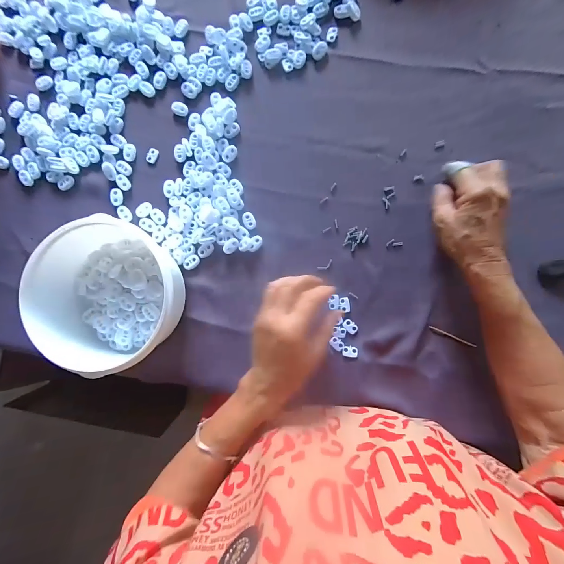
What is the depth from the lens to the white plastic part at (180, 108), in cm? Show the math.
Edge pixels: (170, 109), (188, 109)
Actual size across the line of sight ≈ 2.3 cm
Apparent size = 188 - 170 = 18 px
Focal length ≈ 290 px
Distance from the camera = focal length × actual size / apparent size = 290 × 2.3 / 18 = 37.1 cm
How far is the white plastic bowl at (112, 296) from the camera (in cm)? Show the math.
Edge pixels: (18, 296), (185, 296)
Actual size across the line of sight ≈ 19.6 cm
Apparent size = 185 - 18 = 167 px
Distance from the camera = focal length × actual size / apparent size = 290 × 19.6 / 167 = 34.0 cm
